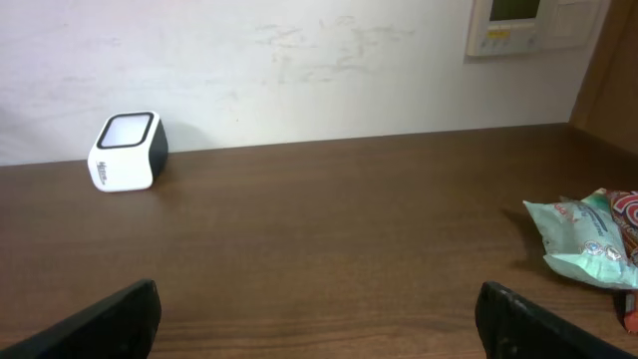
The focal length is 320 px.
Prompt: fingers to the teal packet at 585,255 how far
Give it in m.
Response: 0.302 m

